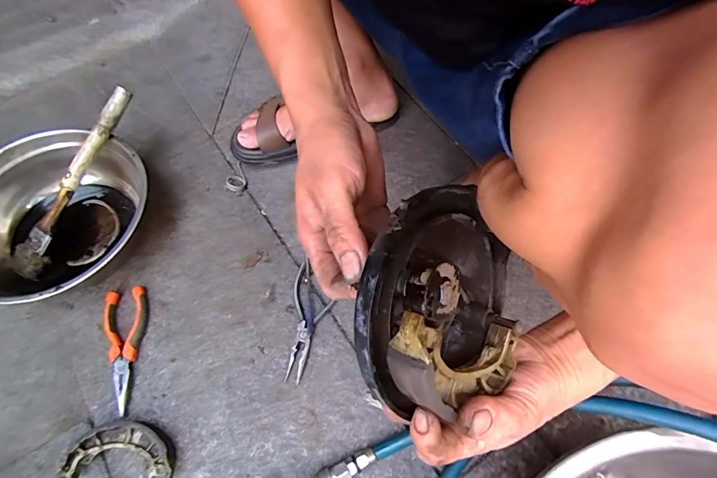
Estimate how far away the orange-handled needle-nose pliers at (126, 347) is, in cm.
49.3
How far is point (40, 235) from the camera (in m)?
0.520
